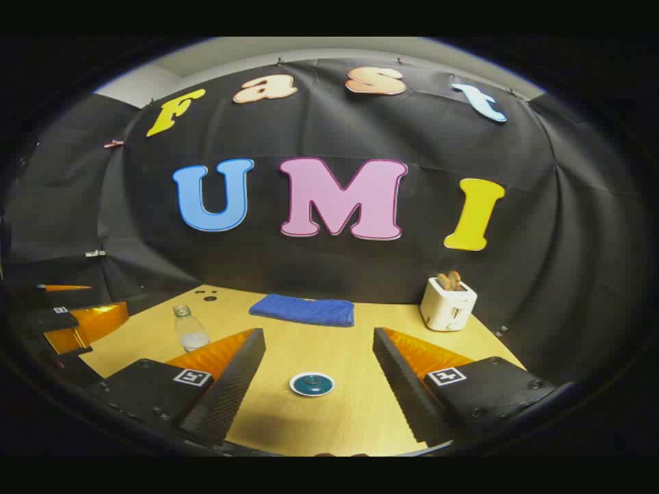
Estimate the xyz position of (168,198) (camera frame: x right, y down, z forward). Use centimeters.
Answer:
(-58.5, -22.2, 56.1)

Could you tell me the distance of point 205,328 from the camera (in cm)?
52.5

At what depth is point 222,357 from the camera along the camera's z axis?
8.7 cm

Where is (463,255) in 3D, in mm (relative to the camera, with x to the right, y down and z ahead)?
(484, 23, 630)

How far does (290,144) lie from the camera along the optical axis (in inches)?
20.94

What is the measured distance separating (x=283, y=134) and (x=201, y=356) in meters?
0.633

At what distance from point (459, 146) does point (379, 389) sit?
32.21 inches

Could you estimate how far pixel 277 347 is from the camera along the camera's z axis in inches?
18.98

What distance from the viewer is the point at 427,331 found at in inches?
22.68

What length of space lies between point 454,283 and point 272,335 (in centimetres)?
61.2

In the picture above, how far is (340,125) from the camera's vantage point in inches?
19.66

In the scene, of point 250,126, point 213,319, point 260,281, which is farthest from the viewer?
point 260,281

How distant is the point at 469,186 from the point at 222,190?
0.825 meters

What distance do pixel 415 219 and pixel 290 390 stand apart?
617 mm

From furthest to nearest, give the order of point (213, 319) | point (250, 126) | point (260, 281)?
point (260, 281), point (213, 319), point (250, 126)

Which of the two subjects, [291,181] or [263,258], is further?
[263,258]

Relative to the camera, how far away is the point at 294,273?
692mm

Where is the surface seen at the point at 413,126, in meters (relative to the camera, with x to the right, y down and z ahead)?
(0.264, -0.430, 0.482)

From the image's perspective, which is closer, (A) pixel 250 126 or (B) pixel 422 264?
(A) pixel 250 126

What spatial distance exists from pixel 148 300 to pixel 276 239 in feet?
2.256

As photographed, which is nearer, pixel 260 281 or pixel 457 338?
pixel 457 338

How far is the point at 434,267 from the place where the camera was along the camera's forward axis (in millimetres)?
655

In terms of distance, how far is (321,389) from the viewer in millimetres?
314
